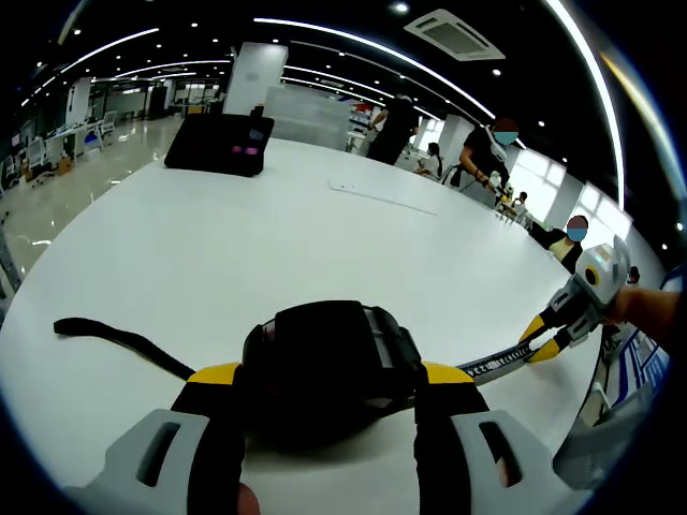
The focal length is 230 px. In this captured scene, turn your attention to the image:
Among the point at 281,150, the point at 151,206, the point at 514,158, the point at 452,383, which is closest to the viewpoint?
the point at 452,383

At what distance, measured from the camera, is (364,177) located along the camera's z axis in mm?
658

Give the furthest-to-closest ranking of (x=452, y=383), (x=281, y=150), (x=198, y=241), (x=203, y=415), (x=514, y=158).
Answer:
1. (x=514, y=158)
2. (x=281, y=150)
3. (x=198, y=241)
4. (x=452, y=383)
5. (x=203, y=415)

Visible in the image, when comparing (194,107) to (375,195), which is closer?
(375,195)

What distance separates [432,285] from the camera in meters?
0.28

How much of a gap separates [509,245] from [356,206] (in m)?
0.62

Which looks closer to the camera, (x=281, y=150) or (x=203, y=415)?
(x=203, y=415)

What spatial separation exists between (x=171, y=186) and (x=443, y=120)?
22.719ft

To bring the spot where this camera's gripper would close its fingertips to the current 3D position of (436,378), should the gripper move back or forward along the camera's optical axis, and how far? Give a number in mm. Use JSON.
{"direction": "back", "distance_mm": 33}

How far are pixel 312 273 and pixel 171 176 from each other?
0.37 meters

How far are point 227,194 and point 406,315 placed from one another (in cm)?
32.1

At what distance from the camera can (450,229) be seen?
0.52 metres

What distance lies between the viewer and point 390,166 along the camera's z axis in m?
1.05

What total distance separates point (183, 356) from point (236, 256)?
4.87 inches

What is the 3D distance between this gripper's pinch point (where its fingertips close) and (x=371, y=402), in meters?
0.04

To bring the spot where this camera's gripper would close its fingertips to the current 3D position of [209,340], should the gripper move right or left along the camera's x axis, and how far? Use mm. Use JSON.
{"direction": "left", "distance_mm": 98}

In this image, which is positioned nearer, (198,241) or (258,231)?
(198,241)

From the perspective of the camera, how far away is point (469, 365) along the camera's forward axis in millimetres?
175

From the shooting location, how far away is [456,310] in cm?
25.6

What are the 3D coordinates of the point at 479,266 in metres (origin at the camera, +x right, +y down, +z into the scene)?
(0.282, 0.011, 0.392)

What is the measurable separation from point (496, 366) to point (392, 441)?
0.471ft

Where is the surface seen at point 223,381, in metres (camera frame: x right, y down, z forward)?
(-0.049, 0.051, 0.078)

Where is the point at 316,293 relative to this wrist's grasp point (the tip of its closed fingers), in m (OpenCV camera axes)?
(-0.025, -0.028, 0.101)

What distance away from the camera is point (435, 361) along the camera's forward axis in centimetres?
18.4

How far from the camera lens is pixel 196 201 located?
291mm

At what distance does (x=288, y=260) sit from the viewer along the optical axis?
24.3 centimetres

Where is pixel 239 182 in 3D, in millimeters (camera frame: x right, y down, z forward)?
(-185, -147, 383)
